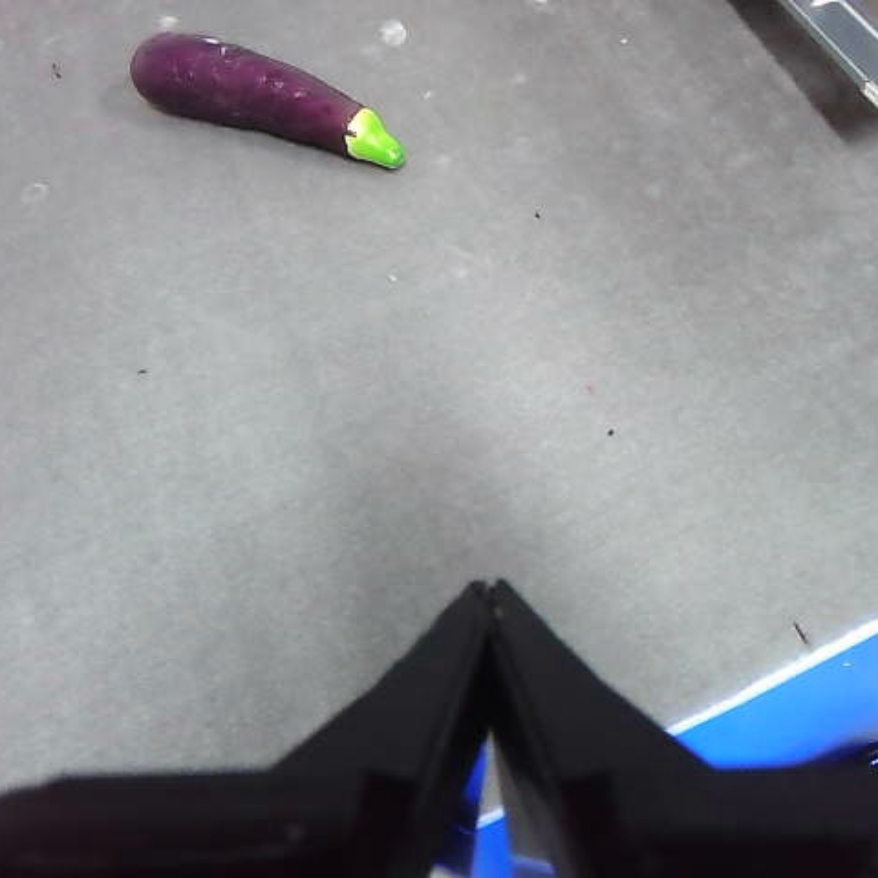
Aligning the claw with the eggplant in the tool frame takes 12 centimeters to the left and 9 centimeters up.
The gripper's remaining advance to be level with the eggplant is 38 centimeters.
